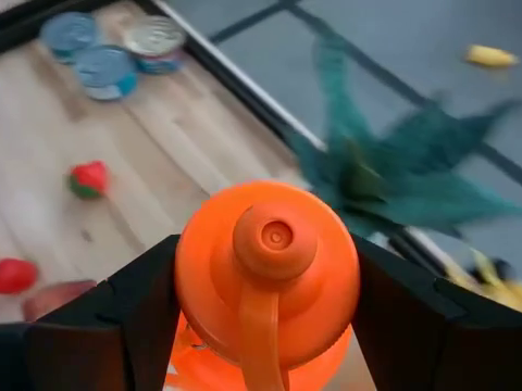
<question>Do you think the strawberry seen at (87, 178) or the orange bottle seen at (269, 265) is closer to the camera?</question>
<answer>orange bottle</answer>
